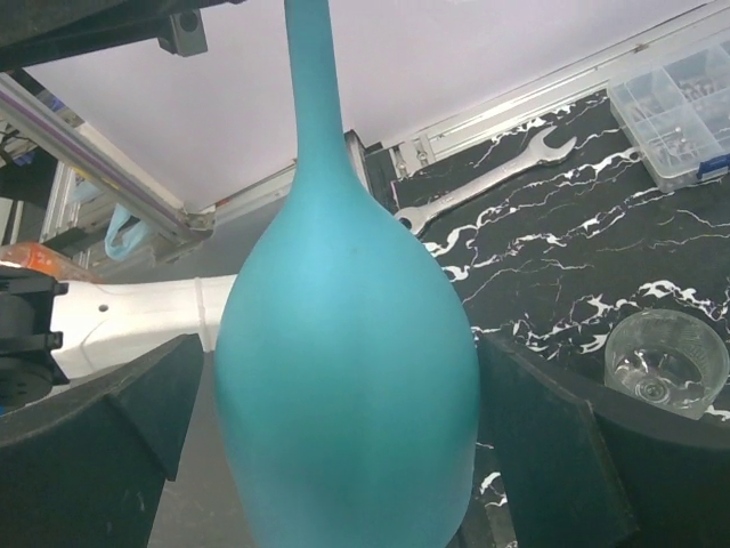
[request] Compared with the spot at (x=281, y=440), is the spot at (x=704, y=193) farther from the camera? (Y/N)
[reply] Y
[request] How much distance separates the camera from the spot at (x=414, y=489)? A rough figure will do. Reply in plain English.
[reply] The spot at (x=414, y=489) sits about 114 millimetres away.
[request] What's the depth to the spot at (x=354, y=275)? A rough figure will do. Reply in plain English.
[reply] It's roughly 104 millimetres from the lens.
